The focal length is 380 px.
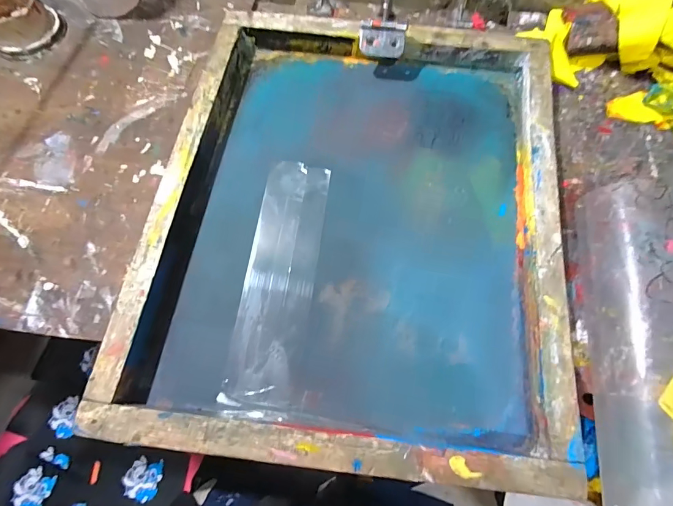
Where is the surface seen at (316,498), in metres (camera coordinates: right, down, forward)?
(-0.022, 0.281, 0.426)

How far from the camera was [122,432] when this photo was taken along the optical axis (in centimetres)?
34.6

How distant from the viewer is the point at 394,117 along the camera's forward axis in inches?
20.38

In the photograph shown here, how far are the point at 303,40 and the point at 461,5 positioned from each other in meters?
0.227

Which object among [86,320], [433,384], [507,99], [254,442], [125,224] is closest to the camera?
[254,442]

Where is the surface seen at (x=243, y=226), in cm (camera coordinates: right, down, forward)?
(-11.0, -3.2, 45.9)

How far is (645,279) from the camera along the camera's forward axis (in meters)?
0.339

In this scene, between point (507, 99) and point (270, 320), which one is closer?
point (270, 320)

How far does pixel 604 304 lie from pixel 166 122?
0.593 metres

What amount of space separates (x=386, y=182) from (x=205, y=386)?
0.312 m

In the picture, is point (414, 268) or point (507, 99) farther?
point (507, 99)

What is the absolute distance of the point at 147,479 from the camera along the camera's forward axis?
3.016 feet

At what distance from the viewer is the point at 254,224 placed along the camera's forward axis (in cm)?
46.0

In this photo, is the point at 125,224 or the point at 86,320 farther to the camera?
the point at 125,224

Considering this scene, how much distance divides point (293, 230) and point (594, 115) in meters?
0.441

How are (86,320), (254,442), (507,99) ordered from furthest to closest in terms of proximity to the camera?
1. (507,99)
2. (86,320)
3. (254,442)

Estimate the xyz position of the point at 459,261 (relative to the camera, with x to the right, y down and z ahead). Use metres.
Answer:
(0.145, 0.010, 0.430)

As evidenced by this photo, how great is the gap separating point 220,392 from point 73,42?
562mm

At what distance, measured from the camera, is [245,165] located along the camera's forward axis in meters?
0.489

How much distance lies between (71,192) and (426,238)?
0.446 metres

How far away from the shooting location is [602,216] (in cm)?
39.0

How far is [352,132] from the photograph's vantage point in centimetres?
50.6

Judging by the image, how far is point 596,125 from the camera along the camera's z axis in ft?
1.628
